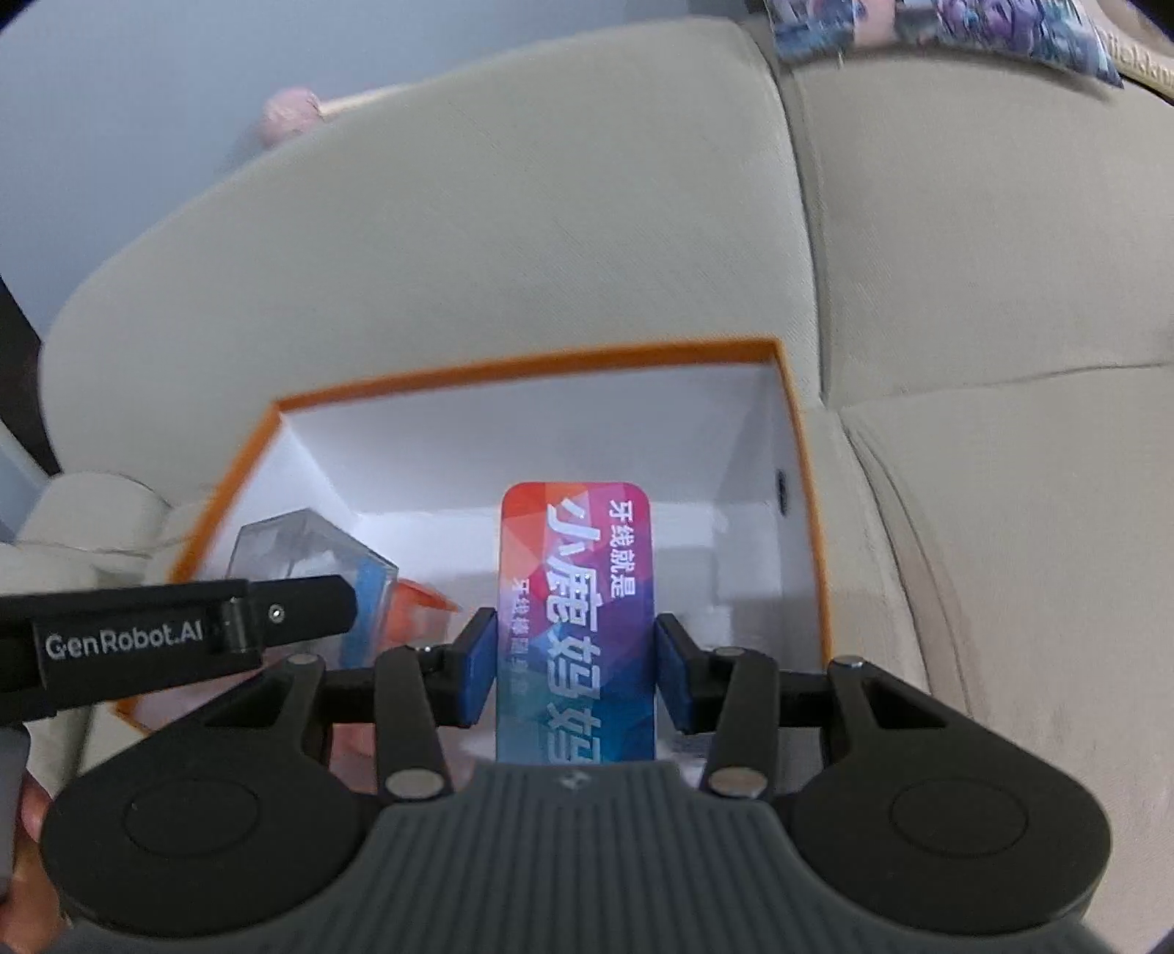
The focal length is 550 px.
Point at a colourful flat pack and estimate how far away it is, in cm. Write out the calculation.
Pixel: (577, 617)
Edge pixels: (499, 621), (654, 623)
Apparent span = √((654 - 499)² + (623 - 621)²) = 155 px
Physical span ≈ 3.9 cm
Depth = focal length · physical span / apparent span = 550 · 3.9 / 155 = 13.8 cm
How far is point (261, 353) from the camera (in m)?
0.421
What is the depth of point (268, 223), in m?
0.369
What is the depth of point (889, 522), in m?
0.294
